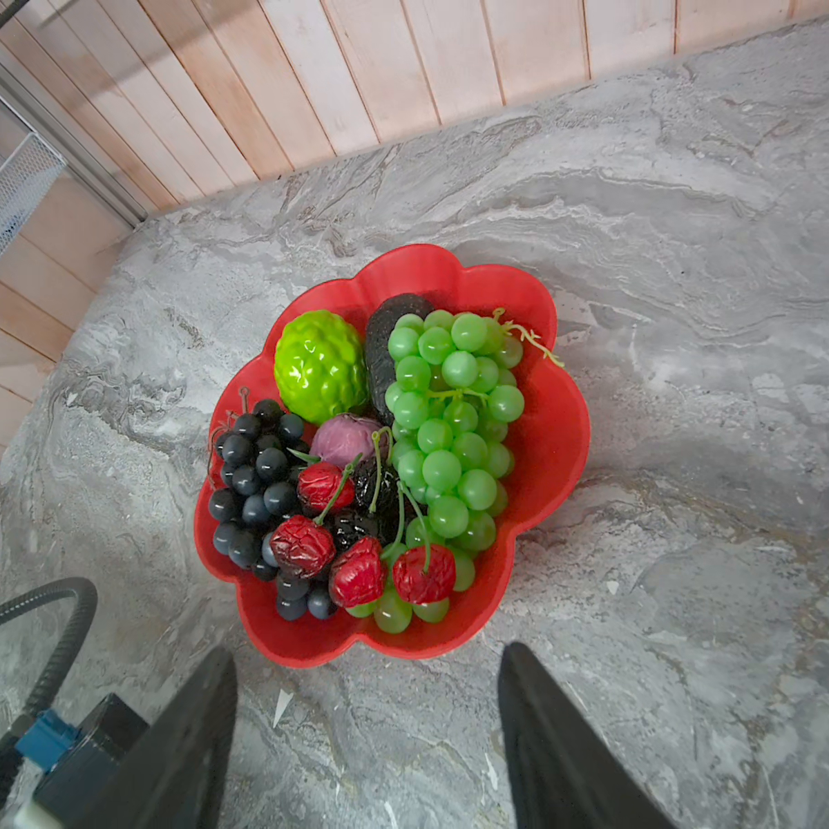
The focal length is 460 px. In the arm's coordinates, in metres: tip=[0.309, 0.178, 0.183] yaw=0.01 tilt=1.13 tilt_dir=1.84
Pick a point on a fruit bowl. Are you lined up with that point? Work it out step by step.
Fruit bowl: at (418, 269)
Going straight down, the gripper lands at: (532, 708)
Gap right in the picture ≈ -0.016 m
Gap up in the picture ≈ 0.243 m
Picture right, in the arm's axes = (cos(yaw), sin(yaw)) = (cos(0.01), sin(0.01)) = (1.000, 0.010)
Picture up, in the arm's axes = (-sin(yaw), cos(yaw)) = (-0.010, 1.000)
Move = gap right × picture right + gap up × picture up = -0.016 × (1.000, 0.010) + 0.243 × (-0.010, 1.000) = (-0.018, 0.243) m
Target = tip + move = (0.309, 0.178) + (-0.018, 0.243) = (0.291, 0.421) m
Distance to move = √((-0.018)² + 0.243²) = 0.244 m
Lined up (within 0.02 m)? 0.244 ≥ 0.02, so no
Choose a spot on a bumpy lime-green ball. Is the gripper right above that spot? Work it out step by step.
Bumpy lime-green ball: at (318, 355)
Going straight down, the gripper lands at: (532, 708)
Gap right in the picture ≈ -0.079 m
Gap up in the picture ≈ 0.178 m
Picture right, in the arm's axes = (cos(yaw), sin(yaw)) = (cos(0.01), sin(0.01)) = (1.000, 0.010)
Picture up, in the arm's axes = (-sin(yaw), cos(yaw)) = (-0.010, 1.000)
Move = gap right × picture right + gap up × picture up = -0.079 × (1.000, 0.010) + 0.178 × (-0.010, 1.000) = (-0.081, 0.177) m
Target = tip + move = (0.309, 0.178) + (-0.081, 0.177) = (0.228, 0.355) m
Distance to move = √((-0.081)² + 0.177²) = 0.195 m
Lined up (within 0.02 m)? 0.195 ≥ 0.02, so no
